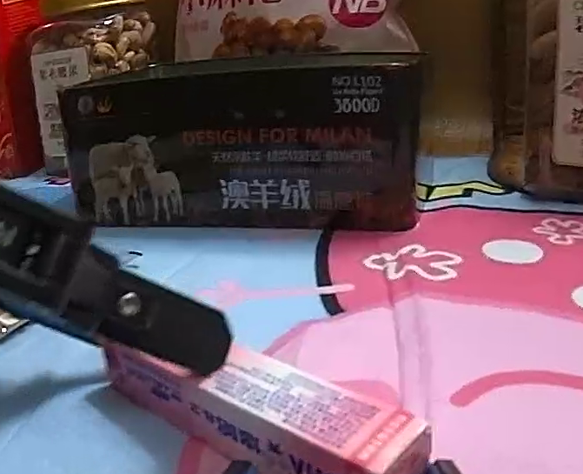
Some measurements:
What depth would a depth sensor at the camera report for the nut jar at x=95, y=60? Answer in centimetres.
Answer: It's about 47.8 cm away.
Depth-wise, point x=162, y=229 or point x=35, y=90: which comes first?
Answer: It looks like point x=162, y=229 is nearer.
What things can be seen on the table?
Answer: A pink and white box, a dark box with sheep on it, clear jars, a snack bag, something red, and a cartoon-patterned cloth
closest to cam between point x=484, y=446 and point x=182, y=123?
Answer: It looks like point x=484, y=446 is nearer.
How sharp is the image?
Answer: The image is somewhat soft and blurry, so the small print is hard to read.
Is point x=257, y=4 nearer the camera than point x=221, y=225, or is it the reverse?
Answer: It's point x=221, y=225.
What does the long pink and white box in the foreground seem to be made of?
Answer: Thin cardboard
